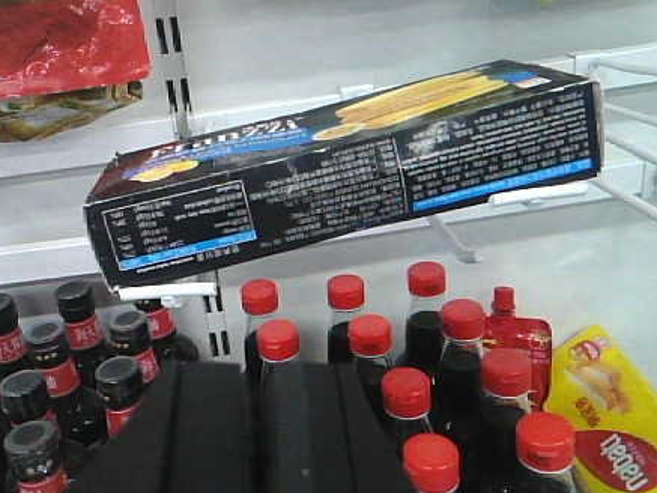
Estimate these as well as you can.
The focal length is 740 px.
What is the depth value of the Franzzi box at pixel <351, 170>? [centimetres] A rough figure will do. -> ~27 cm
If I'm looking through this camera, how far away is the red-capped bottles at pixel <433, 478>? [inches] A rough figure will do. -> ~18 in
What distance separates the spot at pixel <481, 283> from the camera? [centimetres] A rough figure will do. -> ~73 cm
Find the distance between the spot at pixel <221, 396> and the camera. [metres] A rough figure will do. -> ~0.10 m
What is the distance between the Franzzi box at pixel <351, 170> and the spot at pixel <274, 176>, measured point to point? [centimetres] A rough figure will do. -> ~3 cm
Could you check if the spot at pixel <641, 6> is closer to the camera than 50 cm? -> no
